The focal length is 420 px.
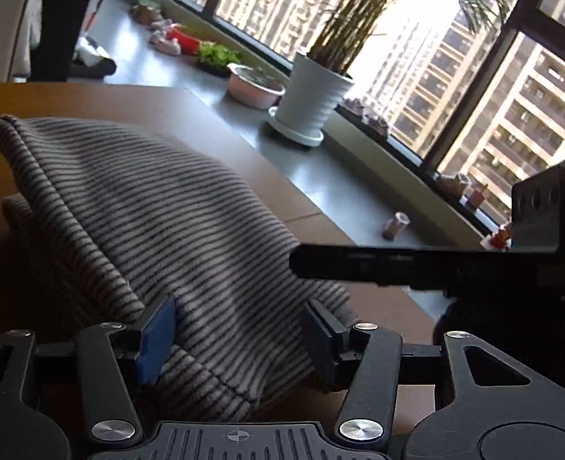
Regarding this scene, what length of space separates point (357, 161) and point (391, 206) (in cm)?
33.2

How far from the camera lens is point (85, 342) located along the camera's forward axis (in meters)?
0.087

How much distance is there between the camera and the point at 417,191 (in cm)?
203.9

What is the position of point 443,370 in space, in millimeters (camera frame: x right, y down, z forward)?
(36, 31, 84)

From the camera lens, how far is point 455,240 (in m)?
1.937

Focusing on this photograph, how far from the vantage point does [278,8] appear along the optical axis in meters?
2.556

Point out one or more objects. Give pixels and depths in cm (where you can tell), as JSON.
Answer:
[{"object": "striped grey-and-pink garment", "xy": [134, 195]}, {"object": "potted palm", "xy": [311, 99], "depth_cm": 197.6}]

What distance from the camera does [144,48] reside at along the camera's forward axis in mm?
2375

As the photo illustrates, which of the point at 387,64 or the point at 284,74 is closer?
the point at 387,64

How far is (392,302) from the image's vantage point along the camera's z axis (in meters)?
0.379

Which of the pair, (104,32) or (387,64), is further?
(104,32)

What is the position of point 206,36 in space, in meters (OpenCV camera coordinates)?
(-0.540, -1.421, 2.821)

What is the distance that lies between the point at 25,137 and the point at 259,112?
221.6 cm

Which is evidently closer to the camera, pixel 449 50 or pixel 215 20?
pixel 449 50

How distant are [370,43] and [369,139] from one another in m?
0.529

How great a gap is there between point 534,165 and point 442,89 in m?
0.602

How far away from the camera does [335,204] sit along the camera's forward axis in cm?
182.2

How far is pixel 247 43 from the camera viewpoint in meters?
2.651
